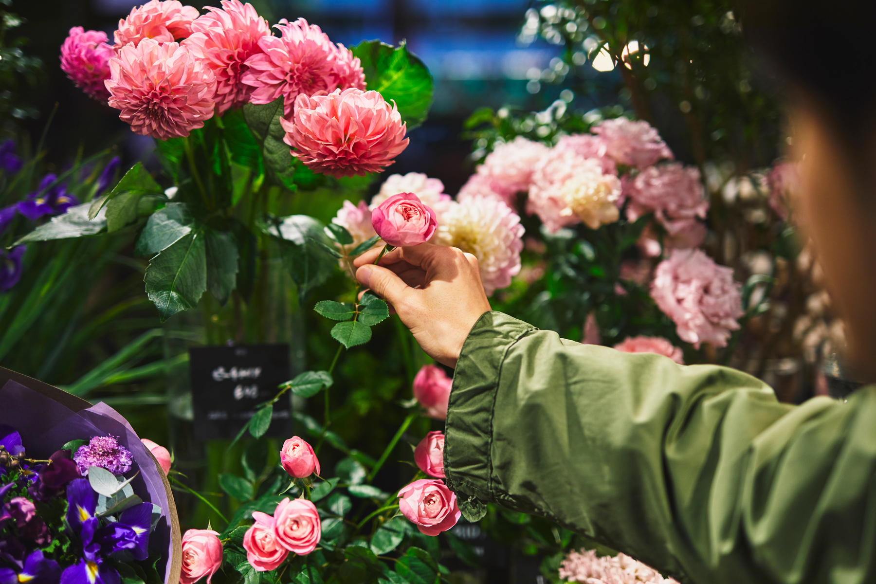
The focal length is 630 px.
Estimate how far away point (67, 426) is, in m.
0.447
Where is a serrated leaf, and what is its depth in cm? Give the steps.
Pixel: (178, 275)
Endpoints: (161, 320), (200, 226)
Apparent size = sqrt((200 - 161)^2 + (320 - 226)^2) = 102 px
Actual size: about 8.1 cm
Depth = focal length * actual size / apparent size = 630 * 8.1 / 102 = 50.0 cm
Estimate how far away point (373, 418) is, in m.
0.823
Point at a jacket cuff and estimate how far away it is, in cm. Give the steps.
Pixel: (477, 404)
Endpoints: (460, 491), (495, 311)
Apparent size = sqrt((495 - 460)^2 + (491 - 311)^2) = 183 px
Actual size: about 12.9 cm
Depth = focal length * actual size / apparent size = 630 * 12.9 / 183 = 44.4 cm
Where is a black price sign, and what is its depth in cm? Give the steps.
Pixel: (236, 388)
Endpoints: (192, 406), (288, 366)
Apparent size = sqrt((288 - 192)^2 + (406 - 366)^2) = 104 px
Actual size: about 10.1 cm
Depth = focal length * actual size / apparent size = 630 * 10.1 / 104 = 61.2 cm
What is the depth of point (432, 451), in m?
0.496
